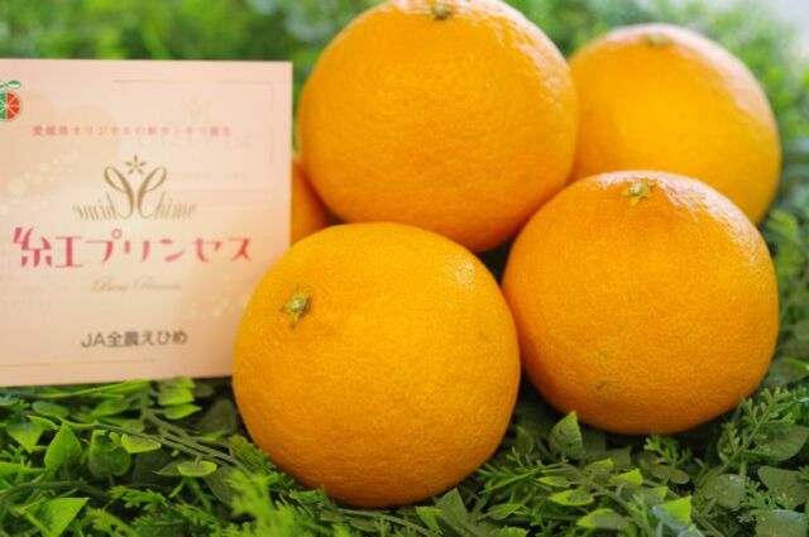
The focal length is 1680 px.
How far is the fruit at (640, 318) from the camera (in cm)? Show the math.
Edge pixels: (501, 287), (778, 287)
Real size ~ 8.0 cm
Size in pixels = 778 - 501 = 277 px
Depth = focal length * real size / size in pixels = 1680 * 8.0 / 277 = 48.5 cm
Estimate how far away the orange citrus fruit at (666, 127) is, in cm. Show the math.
Edge pixels: (577, 135), (779, 135)
Real size ~ 6.7 cm
Size in pixels = 779 - 577 = 202 px
Depth = focal length * real size / size in pixels = 1680 * 6.7 / 202 = 55.7 cm
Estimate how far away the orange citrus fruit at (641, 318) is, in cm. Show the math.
Edge pixels: (505, 298), (779, 298)
Real size ~ 7.9 cm
Size in pixels = 779 - 505 = 274 px
Depth = focal length * real size / size in pixels = 1680 * 7.9 / 274 = 48.4 cm
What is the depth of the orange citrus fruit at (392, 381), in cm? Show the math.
Edge pixels: (232, 365), (519, 365)
Real size ~ 8.0 cm
Size in pixels = 519 - 232 = 287 px
Depth = focal length * real size / size in pixels = 1680 * 8.0 / 287 = 46.8 cm
